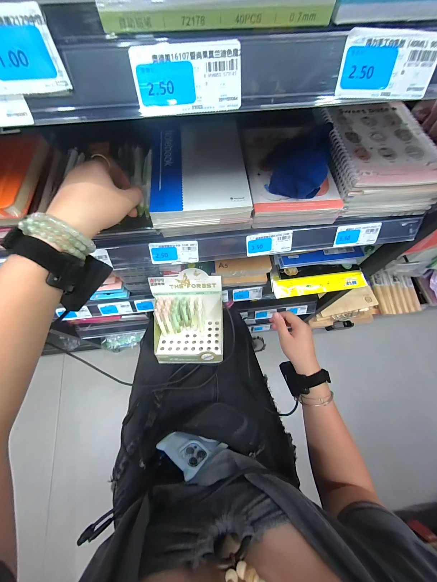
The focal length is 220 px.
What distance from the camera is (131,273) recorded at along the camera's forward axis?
1.528 feet

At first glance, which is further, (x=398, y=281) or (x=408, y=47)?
(x=398, y=281)

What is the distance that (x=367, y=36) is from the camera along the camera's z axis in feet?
0.524

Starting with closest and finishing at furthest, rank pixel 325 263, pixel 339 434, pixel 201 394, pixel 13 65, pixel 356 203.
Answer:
pixel 13 65, pixel 356 203, pixel 339 434, pixel 201 394, pixel 325 263

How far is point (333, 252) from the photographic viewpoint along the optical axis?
54.8cm

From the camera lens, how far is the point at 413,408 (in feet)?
3.418

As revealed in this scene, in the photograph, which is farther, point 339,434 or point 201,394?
point 201,394

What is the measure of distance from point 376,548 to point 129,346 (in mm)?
907

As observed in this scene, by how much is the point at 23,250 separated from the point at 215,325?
0.425 metres

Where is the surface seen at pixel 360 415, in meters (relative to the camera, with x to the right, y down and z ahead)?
(0.758, 0.670, 1.158)

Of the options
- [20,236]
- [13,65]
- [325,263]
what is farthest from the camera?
[325,263]

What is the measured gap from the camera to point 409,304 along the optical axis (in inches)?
39.75

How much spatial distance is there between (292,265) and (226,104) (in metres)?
0.416

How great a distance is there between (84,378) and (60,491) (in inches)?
15.69

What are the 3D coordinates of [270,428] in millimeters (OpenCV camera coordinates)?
(108, 288, 452)

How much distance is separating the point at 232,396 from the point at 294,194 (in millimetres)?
423

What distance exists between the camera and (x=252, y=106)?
0.179m

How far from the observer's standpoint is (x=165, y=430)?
0.441 meters

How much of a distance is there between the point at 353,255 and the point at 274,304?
12.20 inches

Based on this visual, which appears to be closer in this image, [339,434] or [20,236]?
[20,236]

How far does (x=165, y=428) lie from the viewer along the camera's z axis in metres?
0.443

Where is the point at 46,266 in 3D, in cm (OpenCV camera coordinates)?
(-16.1, -2.3, 20.3)

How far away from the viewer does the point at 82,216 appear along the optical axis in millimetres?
219
